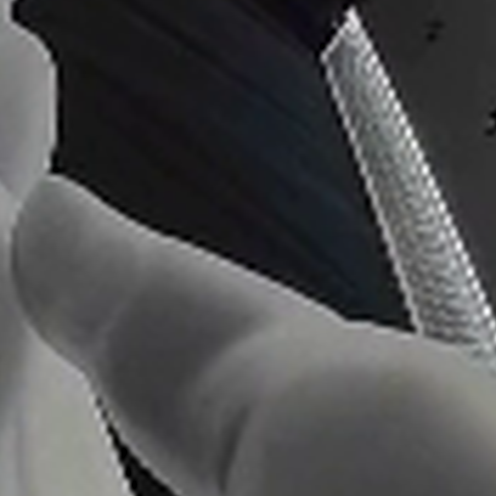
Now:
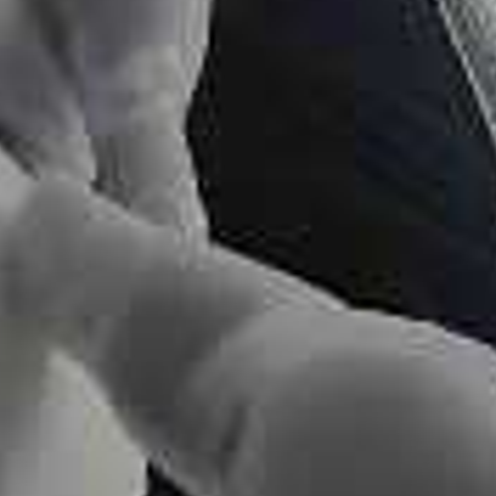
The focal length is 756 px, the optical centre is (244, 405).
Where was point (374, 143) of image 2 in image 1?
[252, 208]
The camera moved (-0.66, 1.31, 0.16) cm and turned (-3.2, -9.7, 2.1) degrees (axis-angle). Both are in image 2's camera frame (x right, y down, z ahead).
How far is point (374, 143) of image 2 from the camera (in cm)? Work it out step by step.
Match in image 1: (252, 208)
Lens distortion: too large to triangulate
Depth by eye: about 173.9 cm
